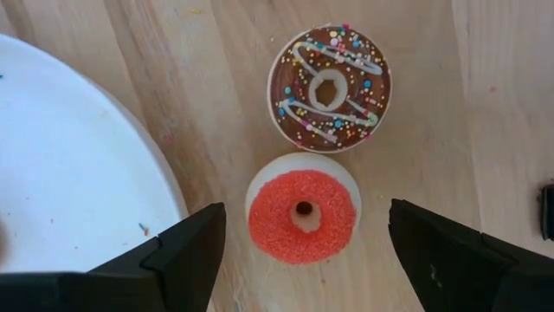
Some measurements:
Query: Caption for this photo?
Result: A gripper reaches toward two toy-like donuts beside a white plate.
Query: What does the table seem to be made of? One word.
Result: Wood
Query: For this image, determine the depth of the tiny red donut located at (302, 215).
Result: About 117 mm.
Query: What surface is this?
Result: A light wooden tabletop
Query: How far does the surface at (440, 297) lie from the point of view of this shot?
Result: About 76 mm.
Query: Say the depth of the tiny brown donut located at (329, 87).
Result: About 106 mm.
